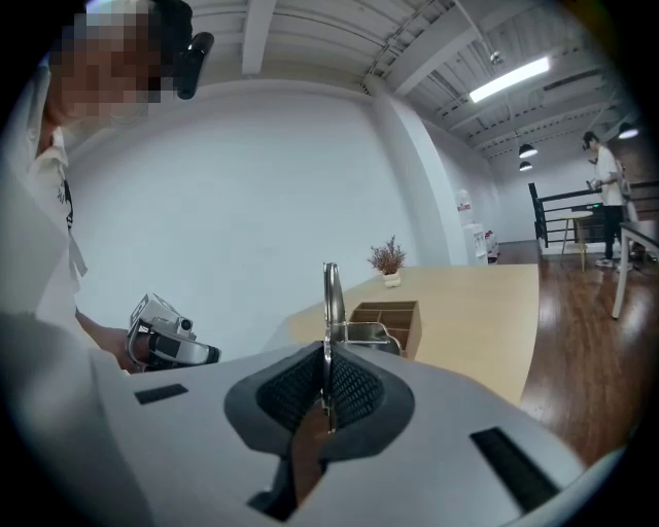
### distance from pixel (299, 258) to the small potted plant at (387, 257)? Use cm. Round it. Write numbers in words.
Fifty-one centimetres

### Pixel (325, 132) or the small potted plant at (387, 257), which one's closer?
The small potted plant at (387, 257)

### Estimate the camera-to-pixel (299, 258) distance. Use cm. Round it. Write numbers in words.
Ninety-two centimetres

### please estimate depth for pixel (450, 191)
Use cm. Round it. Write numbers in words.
One hundred twenty-eight centimetres

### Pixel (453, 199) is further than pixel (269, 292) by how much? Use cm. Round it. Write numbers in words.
Forty-four centimetres

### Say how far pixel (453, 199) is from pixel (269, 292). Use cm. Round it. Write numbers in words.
One hundred eighty-nine centimetres

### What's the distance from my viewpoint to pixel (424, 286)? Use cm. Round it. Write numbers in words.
Sixty-eight centimetres

